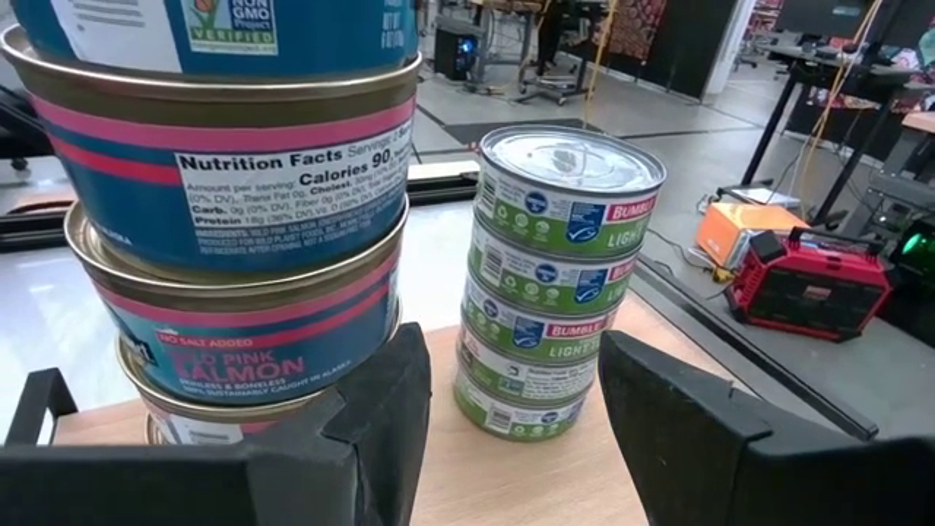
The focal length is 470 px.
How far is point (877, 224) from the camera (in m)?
2.47
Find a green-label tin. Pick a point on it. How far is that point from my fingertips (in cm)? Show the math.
Where the fingertips would meet: pixel (519, 346), depth: about 10.9 cm
Green-label tin: pixel (566, 287), depth: about 21.0 cm
Ahead = object depth - fingertip depth = 21.0 - 10.9 = 10.1 cm
Right of the fingertips: about 3.1 cm
Down from the fingertips: about -0.9 cm
Straight-line distance = sqrt(ahead^2 + right^2 + down^2) = sqrt(10.1^2 + 3.1^2 + (-0.9)^2) = 10.6 cm
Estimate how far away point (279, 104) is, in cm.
8.6
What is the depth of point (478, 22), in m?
5.39
